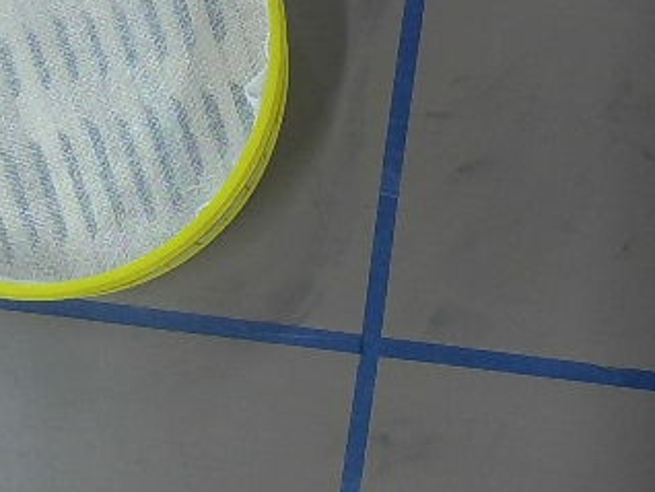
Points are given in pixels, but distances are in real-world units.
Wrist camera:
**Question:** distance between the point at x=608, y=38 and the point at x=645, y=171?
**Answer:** 7.1 centimetres.

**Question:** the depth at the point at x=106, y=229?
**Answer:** 44.8 centimetres.

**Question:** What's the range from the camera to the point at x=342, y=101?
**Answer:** 48.3 centimetres.

